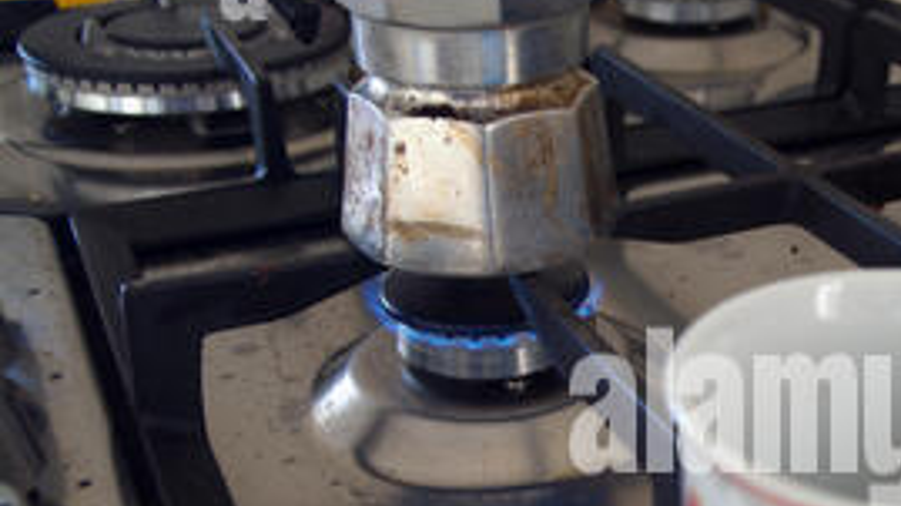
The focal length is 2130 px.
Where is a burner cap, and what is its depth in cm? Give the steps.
Location: (169, 58)
Edges: (21, 58), (346, 58)
Size in pixels = 346 - 21 = 325 px
Actual size ~ 10.6 cm
Depth = focal length * actual size / size in pixels = 2130 * 10.6 / 325 = 69.5 cm
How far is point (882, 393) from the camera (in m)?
0.402
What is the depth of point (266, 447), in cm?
53.1
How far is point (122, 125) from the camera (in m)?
0.699
